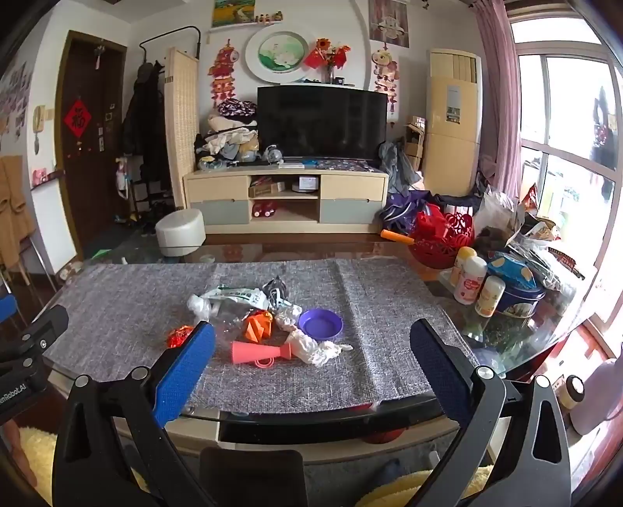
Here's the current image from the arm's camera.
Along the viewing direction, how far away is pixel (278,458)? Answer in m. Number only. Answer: 0.308
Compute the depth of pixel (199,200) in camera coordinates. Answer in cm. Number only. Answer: 157.5
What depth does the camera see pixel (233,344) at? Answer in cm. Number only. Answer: 32.3
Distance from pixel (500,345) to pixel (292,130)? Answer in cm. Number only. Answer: 191.2
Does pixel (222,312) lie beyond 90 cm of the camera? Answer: Nope
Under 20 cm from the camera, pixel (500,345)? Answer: Nope
